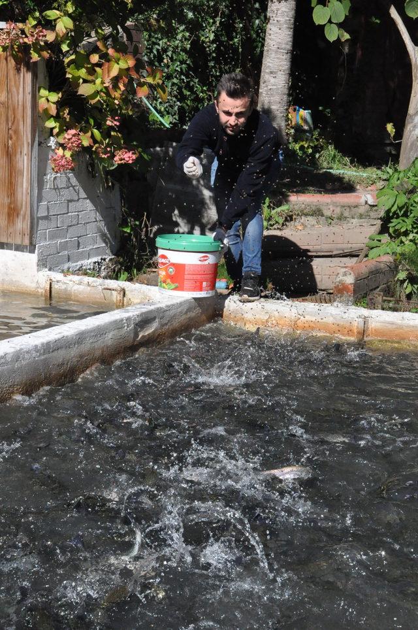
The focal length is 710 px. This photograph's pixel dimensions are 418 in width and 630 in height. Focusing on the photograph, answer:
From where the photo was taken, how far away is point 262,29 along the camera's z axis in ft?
42.0

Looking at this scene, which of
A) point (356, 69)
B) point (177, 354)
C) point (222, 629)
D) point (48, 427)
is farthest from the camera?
point (356, 69)

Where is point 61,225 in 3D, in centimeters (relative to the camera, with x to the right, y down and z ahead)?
(-135, -81, 642)

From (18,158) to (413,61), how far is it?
445 cm

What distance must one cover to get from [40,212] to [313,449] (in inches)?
144

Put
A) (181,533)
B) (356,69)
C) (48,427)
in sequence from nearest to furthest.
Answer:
(181,533), (48,427), (356,69)

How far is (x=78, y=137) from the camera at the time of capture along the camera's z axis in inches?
241

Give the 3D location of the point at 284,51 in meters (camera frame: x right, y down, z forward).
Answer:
(0.98, -3.43, 9.18)

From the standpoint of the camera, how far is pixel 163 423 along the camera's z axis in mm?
3859

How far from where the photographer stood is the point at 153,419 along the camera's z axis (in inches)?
154

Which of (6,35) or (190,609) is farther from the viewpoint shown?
(6,35)

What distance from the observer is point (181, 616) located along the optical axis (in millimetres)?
2355

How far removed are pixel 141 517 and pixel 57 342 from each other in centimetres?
161

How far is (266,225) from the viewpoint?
744 centimetres

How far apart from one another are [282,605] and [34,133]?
474cm

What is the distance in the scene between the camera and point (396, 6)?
42.4ft

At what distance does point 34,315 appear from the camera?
5.54 metres

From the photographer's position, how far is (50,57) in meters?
6.02

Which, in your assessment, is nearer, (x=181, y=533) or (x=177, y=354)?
(x=181, y=533)

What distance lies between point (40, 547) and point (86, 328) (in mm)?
1992

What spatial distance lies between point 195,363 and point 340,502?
6.39 ft

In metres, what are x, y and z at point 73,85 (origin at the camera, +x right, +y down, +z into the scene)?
(-1.17, -1.97, 6.08)

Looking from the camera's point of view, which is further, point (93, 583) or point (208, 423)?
point (208, 423)
